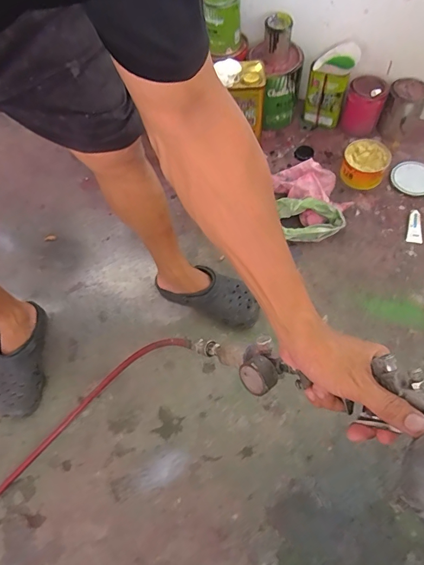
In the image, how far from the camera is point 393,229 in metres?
1.086

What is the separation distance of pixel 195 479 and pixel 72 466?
0.858ft

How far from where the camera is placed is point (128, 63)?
0.938ft

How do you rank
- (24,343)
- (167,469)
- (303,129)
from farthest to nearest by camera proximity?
(303,129), (24,343), (167,469)

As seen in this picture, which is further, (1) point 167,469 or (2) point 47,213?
(2) point 47,213

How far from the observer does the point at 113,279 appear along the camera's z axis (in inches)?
41.08

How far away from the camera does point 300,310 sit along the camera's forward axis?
0.381 meters

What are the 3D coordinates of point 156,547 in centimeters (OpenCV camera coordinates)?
(-10.7, 51.7, 76.5)

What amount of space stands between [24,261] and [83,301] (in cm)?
21.9

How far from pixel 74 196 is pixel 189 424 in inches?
30.99

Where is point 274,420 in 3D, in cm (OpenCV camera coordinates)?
(13.7, 30.2, 86.0)

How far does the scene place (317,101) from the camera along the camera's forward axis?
125.0 centimetres

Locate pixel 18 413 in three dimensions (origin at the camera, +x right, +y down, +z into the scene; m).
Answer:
(-0.413, 0.280, 0.839)

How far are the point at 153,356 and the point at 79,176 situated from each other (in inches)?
27.21

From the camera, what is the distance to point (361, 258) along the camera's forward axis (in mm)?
1063

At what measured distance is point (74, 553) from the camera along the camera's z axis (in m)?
0.770

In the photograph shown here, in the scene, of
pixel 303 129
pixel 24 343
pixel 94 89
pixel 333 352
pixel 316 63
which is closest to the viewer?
pixel 333 352

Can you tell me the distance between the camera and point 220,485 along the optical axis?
0.795 m

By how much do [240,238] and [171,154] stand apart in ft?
0.327

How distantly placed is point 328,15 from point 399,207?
59.3 centimetres

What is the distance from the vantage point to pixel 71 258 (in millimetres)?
1082

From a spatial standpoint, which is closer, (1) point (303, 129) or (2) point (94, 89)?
(2) point (94, 89)
